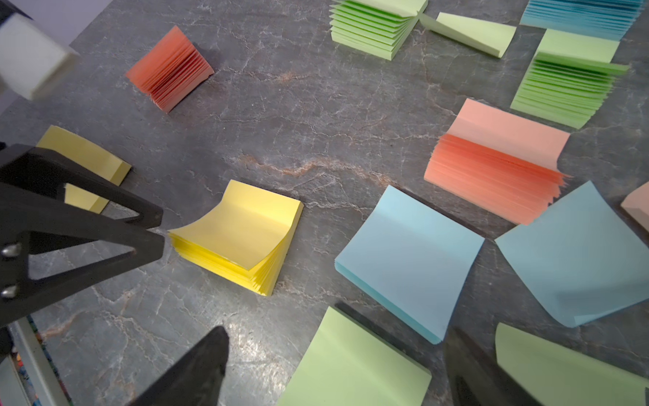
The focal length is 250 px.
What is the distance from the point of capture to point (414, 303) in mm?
150

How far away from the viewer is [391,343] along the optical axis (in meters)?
0.172

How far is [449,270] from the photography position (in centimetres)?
16.3

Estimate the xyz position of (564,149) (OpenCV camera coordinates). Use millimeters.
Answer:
(186, -38, 183)

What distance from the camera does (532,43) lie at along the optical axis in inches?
8.61

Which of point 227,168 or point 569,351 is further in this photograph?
point 227,168

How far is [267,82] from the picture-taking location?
28.5 cm

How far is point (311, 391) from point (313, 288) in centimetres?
6.3

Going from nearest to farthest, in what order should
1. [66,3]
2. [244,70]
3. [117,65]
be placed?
[244,70] → [117,65] → [66,3]

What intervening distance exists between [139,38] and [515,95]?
503 mm

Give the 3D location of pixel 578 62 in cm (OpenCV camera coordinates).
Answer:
(18.9, -9.7, 17.5)

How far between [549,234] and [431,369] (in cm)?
11.9

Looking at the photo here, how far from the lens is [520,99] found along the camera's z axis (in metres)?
0.196

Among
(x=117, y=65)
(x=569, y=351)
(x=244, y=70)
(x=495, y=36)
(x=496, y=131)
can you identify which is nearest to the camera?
(x=569, y=351)

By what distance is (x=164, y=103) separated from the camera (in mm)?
302

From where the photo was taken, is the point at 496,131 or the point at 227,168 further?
the point at 227,168

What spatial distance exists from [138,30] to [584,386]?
618 millimetres

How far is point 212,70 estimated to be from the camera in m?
0.310

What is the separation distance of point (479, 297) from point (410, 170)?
102mm

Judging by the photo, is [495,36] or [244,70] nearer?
[495,36]

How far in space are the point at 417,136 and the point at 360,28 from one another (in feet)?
0.404

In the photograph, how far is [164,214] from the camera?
26.0 centimetres

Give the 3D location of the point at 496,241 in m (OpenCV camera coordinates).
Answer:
(0.123, 0.025, 0.171)
